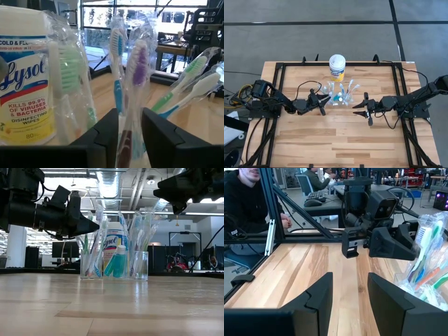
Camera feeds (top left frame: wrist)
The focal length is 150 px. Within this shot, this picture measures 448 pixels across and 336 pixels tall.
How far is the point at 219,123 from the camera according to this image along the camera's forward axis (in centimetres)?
34.5

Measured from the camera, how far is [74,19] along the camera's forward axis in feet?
14.242

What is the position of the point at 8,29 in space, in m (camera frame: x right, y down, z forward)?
(-0.124, -0.065, 0.184)

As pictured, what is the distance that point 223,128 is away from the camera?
13.00 inches

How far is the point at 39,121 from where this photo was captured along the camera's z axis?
0.243 m

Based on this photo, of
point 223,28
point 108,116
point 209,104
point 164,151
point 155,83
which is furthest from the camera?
point 155,83

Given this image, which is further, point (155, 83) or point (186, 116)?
point (155, 83)

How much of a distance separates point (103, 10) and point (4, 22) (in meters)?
5.149

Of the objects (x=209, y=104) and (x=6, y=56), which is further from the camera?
(x=209, y=104)

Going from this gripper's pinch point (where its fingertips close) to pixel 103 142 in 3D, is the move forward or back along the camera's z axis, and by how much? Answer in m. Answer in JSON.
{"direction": "back", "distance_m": 0.049}

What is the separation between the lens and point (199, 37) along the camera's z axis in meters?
0.248

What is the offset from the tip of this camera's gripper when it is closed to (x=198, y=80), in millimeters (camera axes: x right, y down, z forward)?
(90, -24, 69)

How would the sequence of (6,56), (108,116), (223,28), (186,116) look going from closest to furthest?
(108,116) → (6,56) → (223,28) → (186,116)

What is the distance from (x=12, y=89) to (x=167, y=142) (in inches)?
8.49

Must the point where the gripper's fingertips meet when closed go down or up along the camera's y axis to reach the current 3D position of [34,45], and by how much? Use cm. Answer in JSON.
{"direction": "up", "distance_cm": 7.2}

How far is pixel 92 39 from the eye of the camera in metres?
5.287

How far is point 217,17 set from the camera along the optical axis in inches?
9.12

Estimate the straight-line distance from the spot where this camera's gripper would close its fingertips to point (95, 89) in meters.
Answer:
0.403

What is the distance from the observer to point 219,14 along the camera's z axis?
23.0 centimetres

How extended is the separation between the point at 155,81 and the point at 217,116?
0.254 m

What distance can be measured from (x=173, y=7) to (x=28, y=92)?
14.461 ft

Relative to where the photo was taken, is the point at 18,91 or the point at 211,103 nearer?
the point at 18,91

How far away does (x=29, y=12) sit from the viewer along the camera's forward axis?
19.7 cm

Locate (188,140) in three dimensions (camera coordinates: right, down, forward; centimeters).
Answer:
(3.1, 2.3, 6.0)

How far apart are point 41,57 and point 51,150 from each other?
210 millimetres

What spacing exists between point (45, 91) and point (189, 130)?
0.297 metres

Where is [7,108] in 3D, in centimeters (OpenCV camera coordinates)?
(-14.7, 3.4, 21.5)
